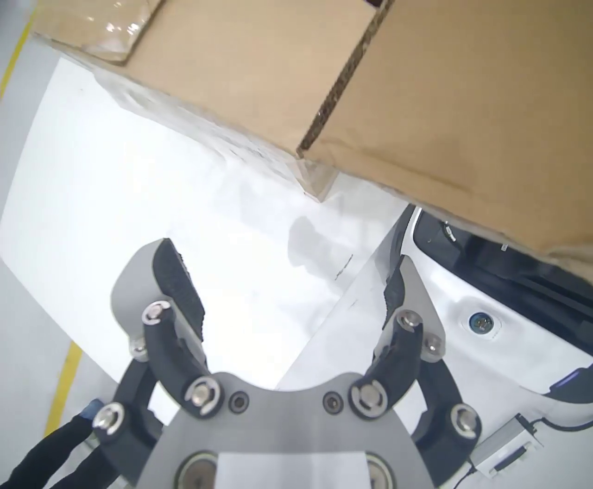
Q1. does the surface at 48,301 exceed 10 in in distance from the camera
(Y/N)
A1. Y

Q2. What distance is the surface at 178,467 from the camera at, in inches?
A2. ~1.9 in

Q3. Estimate how far from the lens the surface at 219,336 is. I need it in inches.
A3. ~11.9 in

Q4. What is the direct line distance between the surface at 48,301 and the surface at 178,467, in inches?
A4. ~20.3 in

